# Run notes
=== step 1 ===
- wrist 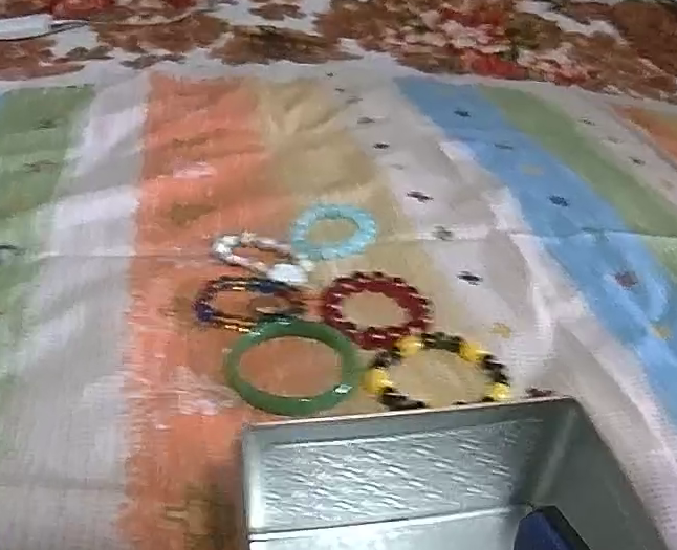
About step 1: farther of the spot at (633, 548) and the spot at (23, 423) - The spot at (23, 423)
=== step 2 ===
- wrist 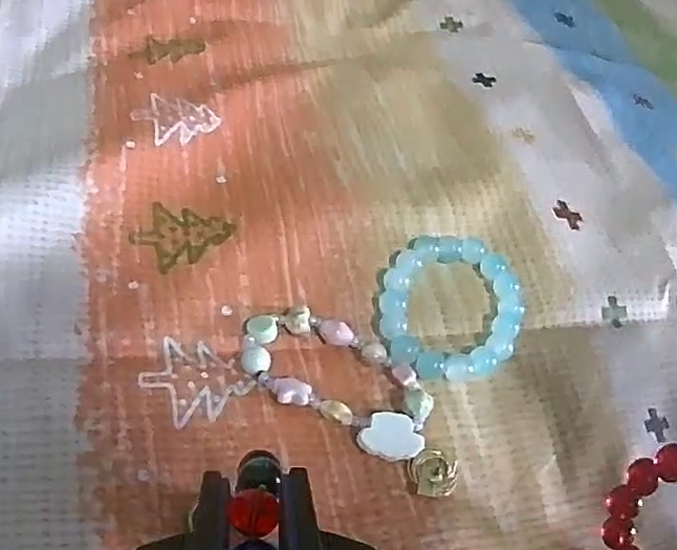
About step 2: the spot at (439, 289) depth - 27 cm
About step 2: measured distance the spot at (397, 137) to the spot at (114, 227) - 15 cm
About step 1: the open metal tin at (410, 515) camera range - 27 cm
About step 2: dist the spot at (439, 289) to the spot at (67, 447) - 16 cm
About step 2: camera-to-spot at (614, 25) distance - 51 cm
